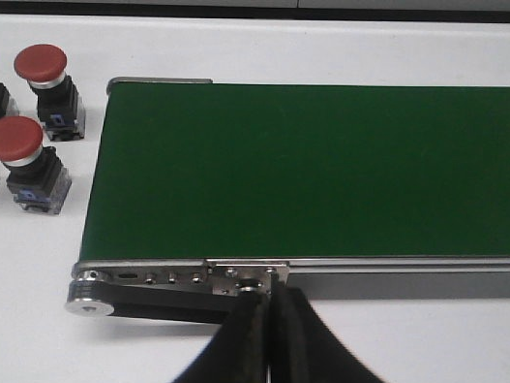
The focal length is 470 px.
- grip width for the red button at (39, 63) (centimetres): 4
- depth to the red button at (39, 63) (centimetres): 36
